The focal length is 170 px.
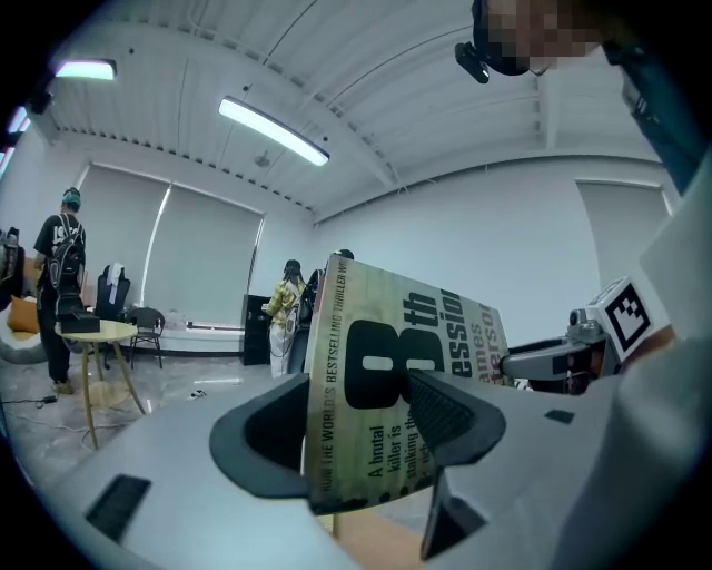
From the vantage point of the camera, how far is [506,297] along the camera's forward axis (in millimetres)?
1207

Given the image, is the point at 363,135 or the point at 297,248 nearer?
the point at 363,135

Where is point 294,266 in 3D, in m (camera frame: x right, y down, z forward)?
(-0.674, -0.216, 1.683)

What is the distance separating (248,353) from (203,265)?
1.530 metres

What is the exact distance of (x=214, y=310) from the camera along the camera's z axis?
2.176 m

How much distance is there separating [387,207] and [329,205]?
4.055 ft

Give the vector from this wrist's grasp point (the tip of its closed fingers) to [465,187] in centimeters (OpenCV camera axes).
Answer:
(119.0, -117.2, 141.8)

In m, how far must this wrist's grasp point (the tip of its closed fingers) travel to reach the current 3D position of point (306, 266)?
3.410

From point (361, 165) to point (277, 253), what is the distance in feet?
6.721

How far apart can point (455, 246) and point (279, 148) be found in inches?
93.67

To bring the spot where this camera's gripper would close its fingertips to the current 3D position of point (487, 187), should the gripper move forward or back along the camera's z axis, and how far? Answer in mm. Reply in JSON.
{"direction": "forward", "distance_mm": 1253}

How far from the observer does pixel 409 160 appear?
1713 millimetres

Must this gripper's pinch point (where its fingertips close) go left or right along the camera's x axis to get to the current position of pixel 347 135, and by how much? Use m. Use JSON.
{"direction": "left", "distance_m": 0.119}

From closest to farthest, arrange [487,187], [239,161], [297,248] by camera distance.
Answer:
[487,187] → [239,161] → [297,248]

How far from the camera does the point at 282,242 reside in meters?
2.915

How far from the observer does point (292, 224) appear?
3.020m

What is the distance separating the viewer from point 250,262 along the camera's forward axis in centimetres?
260.0

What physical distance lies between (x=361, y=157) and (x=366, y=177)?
1.881ft

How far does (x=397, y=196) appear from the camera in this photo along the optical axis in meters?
2.143

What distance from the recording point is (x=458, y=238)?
155.9 centimetres

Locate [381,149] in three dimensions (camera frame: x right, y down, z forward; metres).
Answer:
(0.259, -1.597, 1.615)

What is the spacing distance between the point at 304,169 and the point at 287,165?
24.3cm

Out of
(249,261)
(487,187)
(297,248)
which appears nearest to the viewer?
(487,187)

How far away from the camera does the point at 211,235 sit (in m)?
2.085

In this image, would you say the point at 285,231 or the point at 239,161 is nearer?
the point at 239,161

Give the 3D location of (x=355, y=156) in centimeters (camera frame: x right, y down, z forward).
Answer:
(-3.5, -144.2, 157.0)

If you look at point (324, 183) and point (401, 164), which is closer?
point (401, 164)
